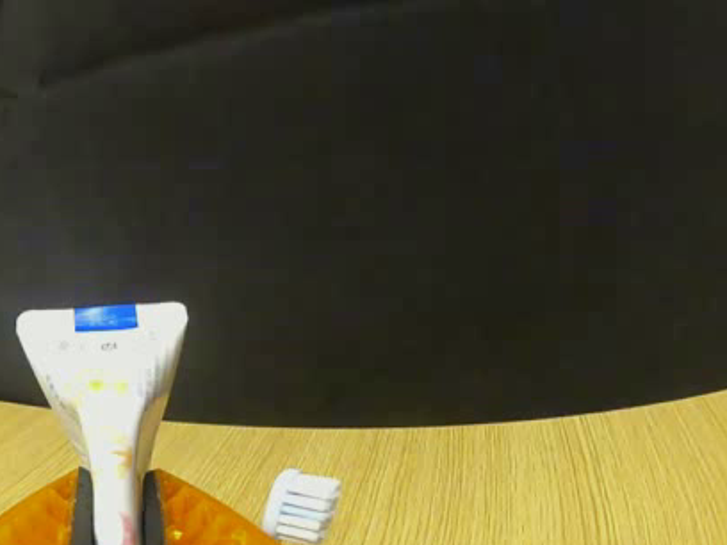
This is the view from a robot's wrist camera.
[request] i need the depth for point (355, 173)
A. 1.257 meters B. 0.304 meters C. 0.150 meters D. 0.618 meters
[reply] B
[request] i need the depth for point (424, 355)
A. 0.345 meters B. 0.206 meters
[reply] A
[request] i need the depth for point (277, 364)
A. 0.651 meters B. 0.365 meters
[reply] B
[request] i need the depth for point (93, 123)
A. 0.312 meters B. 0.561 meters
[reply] A
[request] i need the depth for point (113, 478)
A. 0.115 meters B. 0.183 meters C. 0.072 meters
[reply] A
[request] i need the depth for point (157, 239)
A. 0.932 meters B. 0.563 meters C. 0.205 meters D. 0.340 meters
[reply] D
